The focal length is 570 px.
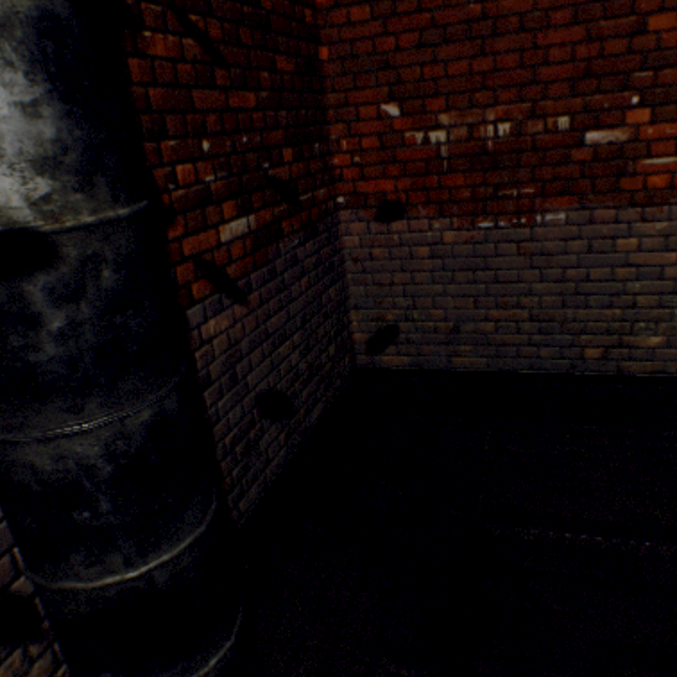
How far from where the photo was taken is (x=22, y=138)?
1.32 m

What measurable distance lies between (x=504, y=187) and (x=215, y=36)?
2108 mm

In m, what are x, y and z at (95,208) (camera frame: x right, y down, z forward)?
(-0.59, -0.31, 1.45)

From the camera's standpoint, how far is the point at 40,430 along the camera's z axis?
150 centimetres

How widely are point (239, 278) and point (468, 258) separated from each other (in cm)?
193

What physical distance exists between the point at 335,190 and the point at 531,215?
141 cm

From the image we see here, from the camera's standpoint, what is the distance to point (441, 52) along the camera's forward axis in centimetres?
382

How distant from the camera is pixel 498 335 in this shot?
4340 mm

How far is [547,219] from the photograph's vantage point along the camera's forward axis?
3943 mm

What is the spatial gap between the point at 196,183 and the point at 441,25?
84.7 inches

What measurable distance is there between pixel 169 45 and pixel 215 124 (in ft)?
1.31

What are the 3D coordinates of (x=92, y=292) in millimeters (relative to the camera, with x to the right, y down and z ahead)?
(-611, -110, 1467)

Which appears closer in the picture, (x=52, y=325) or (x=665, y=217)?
(x=52, y=325)

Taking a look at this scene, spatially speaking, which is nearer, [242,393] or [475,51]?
[242,393]

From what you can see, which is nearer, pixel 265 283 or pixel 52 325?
pixel 52 325

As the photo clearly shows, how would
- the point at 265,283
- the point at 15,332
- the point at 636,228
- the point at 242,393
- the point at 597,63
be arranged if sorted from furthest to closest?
the point at 636,228 > the point at 597,63 > the point at 265,283 > the point at 242,393 > the point at 15,332

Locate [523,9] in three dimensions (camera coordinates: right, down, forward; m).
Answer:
(1.14, -1.99, 3.58)

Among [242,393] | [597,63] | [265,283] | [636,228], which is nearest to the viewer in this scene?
[242,393]

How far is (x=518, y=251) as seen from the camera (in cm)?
408

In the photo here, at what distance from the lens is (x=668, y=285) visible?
12.6 feet

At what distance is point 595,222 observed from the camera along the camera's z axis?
3.85 meters

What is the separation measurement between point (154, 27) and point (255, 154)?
0.86 metres

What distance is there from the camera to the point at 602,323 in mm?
4054
